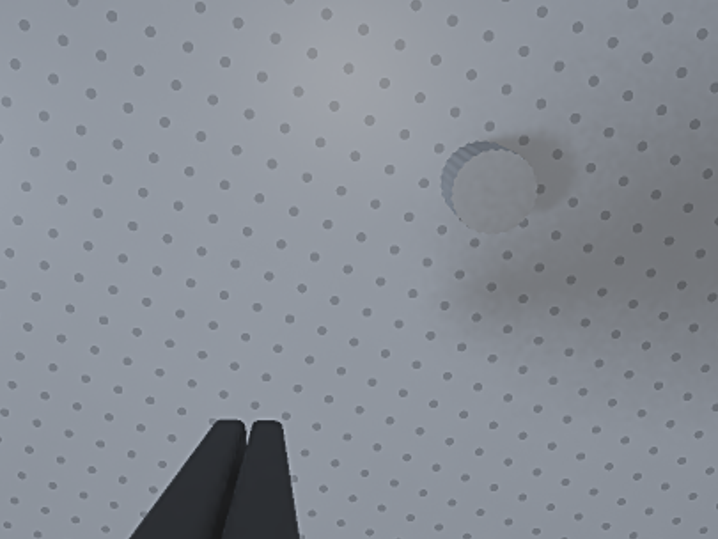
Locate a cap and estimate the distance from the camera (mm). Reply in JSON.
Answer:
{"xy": [488, 187], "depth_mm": 146}

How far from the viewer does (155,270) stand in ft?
0.533

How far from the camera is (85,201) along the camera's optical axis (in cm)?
15.7

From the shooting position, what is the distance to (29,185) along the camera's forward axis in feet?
0.508

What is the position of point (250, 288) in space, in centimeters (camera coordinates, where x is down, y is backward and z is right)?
(0.5, -16.5, -2.6)

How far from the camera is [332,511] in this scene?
18.5 cm

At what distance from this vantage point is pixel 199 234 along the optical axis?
161 mm

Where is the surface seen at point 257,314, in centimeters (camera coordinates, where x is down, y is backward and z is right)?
(1.1, -16.7, -2.5)

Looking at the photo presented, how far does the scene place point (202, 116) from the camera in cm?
15.3

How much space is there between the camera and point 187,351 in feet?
0.555

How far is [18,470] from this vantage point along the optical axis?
17.6 centimetres
